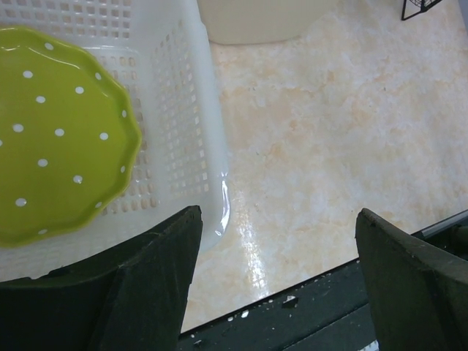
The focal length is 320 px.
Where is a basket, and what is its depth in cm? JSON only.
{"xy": [144, 36], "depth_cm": 33.7}
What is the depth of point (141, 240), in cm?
10.0
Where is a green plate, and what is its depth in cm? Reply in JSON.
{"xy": [52, 135], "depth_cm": 29.4}
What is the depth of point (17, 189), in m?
0.275
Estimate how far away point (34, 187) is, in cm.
28.1
